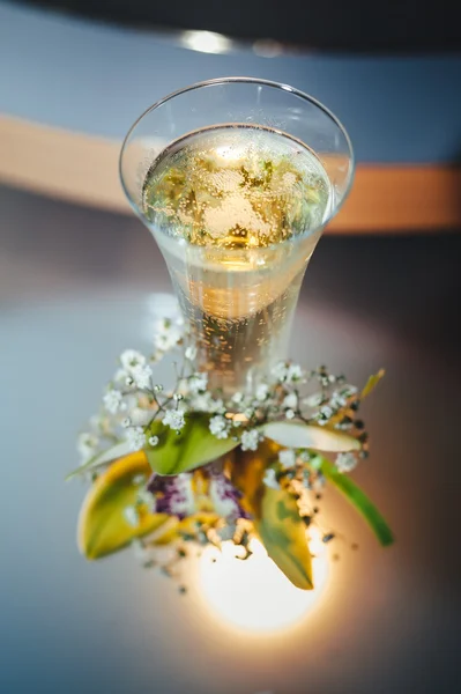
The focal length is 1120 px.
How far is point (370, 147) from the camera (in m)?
0.541
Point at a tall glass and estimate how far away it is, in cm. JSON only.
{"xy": [236, 209], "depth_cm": 37.2}
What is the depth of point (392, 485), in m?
0.430
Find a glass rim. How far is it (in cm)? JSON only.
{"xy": [262, 83], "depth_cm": 38.2}
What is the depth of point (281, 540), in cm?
38.2
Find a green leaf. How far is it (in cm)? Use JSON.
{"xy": [284, 537], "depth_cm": 38.2}
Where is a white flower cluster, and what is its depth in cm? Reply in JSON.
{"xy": [222, 412], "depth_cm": 37.4}
